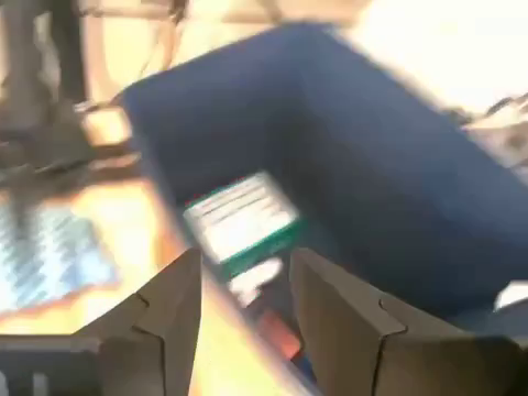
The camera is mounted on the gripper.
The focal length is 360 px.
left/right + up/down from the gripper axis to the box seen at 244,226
right: 37 millimeters, down: 168 millimeters
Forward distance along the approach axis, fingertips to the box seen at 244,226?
about 390 millimeters
